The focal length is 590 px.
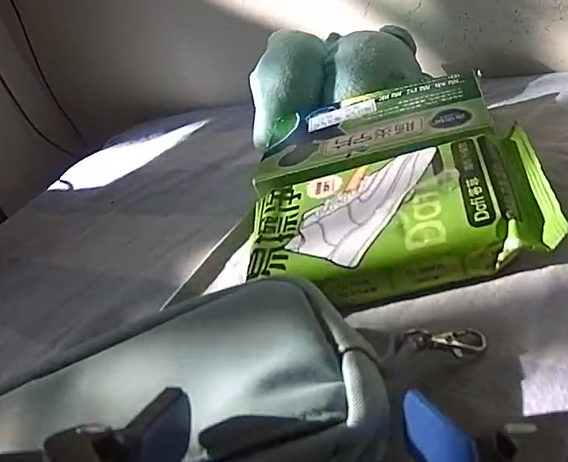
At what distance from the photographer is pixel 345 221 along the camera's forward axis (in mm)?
245

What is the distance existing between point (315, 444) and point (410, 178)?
0.151 meters

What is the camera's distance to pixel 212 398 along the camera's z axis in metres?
0.152

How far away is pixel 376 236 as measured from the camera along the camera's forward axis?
8.88 inches

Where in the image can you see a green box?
[371, 129]

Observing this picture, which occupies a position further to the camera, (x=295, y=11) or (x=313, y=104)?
(x=295, y=11)

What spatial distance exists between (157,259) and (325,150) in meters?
0.121

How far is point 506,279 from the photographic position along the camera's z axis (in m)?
0.208

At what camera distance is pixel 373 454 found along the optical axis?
129 millimetres

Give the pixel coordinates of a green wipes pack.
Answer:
(419, 225)

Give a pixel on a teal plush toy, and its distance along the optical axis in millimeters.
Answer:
(331,73), 361 millimeters

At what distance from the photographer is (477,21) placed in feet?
1.221

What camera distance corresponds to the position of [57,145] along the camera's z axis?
2.509 ft

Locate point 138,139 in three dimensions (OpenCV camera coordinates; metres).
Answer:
(-0.153, -0.097, 0.610)

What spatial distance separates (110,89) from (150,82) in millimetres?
78

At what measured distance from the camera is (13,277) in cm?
43.8

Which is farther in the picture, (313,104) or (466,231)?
(313,104)

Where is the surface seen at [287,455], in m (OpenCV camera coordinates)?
(0.000, 0.050, 0.126)

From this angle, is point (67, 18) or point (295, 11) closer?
point (295, 11)

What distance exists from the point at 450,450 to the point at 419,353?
0.095 m
